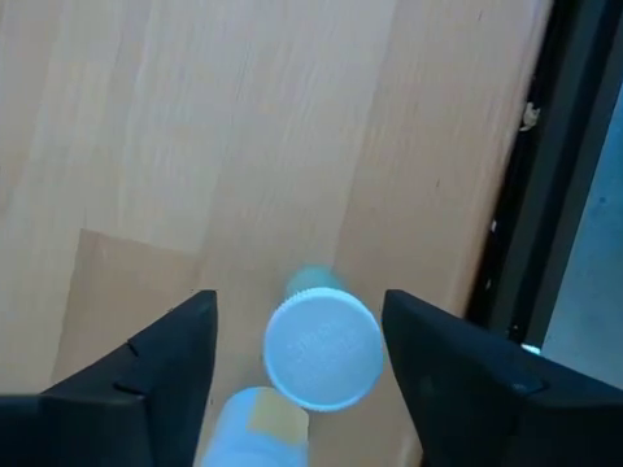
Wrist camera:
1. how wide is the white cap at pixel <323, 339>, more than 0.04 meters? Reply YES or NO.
NO.
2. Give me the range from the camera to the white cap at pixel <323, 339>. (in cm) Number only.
9.0
